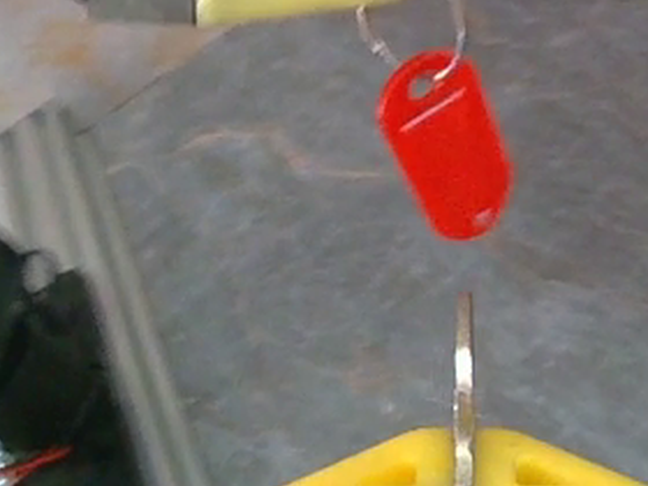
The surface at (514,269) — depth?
46.0 cm.
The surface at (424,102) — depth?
15.9 cm.
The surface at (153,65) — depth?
79.9 cm.
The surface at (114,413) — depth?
53.6 cm.
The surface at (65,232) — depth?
67.0 cm.
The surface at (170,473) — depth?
49.8 cm.
